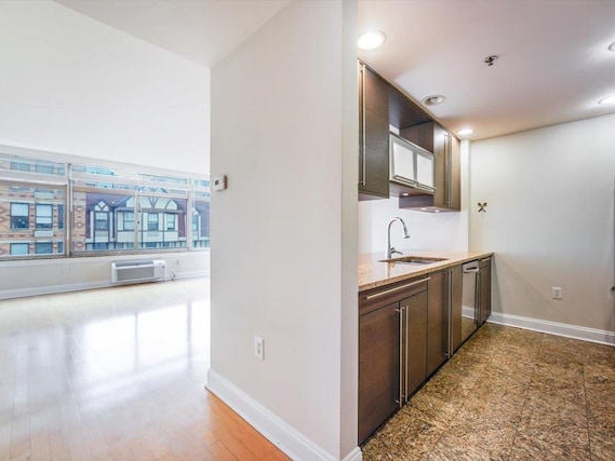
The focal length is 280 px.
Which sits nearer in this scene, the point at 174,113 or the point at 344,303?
the point at 344,303

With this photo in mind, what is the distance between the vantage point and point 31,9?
1.79 meters

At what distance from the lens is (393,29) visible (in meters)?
1.72

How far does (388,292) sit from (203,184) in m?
7.04

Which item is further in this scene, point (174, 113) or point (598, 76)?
point (174, 113)

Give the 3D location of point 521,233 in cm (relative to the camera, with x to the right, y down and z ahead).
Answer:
(262, 4, 356)

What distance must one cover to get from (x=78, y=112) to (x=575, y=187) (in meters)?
5.96

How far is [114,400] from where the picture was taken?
192cm

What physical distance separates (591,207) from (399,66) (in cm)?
278

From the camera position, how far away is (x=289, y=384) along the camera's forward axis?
152 cm

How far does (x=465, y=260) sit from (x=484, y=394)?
1.13 meters

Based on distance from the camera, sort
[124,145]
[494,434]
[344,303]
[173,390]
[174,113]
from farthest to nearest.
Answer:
[124,145] → [174,113] → [173,390] → [494,434] → [344,303]

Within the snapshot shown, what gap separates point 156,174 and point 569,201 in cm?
755

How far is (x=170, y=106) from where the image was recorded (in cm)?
335

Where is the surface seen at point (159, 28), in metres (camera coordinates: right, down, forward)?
(-0.88, -1.20, 1.64)

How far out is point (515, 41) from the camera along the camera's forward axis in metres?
1.85

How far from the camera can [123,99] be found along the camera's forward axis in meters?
3.15

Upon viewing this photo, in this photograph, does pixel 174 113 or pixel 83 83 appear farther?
pixel 174 113

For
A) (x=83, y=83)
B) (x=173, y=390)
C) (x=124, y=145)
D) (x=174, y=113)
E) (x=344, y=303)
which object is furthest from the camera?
(x=124, y=145)

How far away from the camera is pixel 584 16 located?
1.64 m

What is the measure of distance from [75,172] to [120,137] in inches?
80.0

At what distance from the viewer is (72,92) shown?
2924 millimetres

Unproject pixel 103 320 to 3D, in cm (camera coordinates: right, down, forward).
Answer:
(-273, 120, 368)
